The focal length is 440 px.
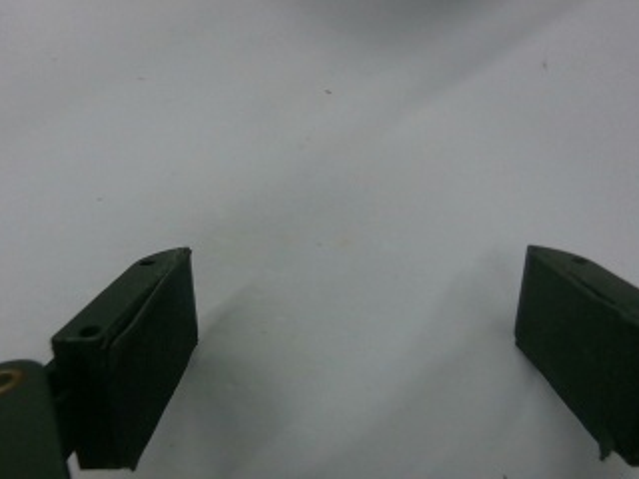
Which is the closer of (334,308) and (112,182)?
(334,308)

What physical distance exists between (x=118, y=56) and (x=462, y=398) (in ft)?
0.549

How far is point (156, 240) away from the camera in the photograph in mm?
123

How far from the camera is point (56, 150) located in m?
0.142

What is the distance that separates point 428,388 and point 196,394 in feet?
0.176

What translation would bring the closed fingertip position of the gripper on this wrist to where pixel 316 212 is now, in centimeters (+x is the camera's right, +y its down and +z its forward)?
(-1.2, -1.5, 1.2)

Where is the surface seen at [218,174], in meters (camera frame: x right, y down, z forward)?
(-0.031, -0.020, 0.134)

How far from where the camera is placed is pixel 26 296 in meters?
0.116

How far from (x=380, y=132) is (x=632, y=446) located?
10.4 centimetres

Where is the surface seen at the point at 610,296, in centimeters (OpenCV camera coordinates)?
(4.7, 0.9, 6.9)

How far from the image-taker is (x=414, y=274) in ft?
0.374

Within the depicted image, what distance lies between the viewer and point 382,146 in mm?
137

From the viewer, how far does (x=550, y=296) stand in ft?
0.259

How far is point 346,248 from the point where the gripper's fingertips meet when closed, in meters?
0.008

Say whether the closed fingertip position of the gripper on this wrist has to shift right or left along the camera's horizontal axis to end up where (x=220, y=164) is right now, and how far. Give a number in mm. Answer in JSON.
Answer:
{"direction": "left", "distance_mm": 42}

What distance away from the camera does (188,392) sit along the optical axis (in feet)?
0.332

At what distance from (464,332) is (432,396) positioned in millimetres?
18

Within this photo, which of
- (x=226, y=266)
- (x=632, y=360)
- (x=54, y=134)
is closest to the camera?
(x=632, y=360)

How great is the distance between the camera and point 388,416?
9.6 cm

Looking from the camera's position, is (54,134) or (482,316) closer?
(482,316)

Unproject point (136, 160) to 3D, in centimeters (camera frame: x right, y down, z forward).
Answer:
(-5.8, -2.5, 13.8)

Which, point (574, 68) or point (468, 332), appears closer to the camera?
point (468, 332)

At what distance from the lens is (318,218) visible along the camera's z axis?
12.4 cm

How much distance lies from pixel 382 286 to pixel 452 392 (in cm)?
3.0

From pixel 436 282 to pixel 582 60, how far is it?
0.109 meters

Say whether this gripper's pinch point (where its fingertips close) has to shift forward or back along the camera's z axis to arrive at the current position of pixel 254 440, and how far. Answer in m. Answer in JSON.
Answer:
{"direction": "back", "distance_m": 0.018}

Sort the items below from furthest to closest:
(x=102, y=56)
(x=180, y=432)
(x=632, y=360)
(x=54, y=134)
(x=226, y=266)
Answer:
(x=102, y=56) > (x=54, y=134) > (x=226, y=266) > (x=180, y=432) > (x=632, y=360)
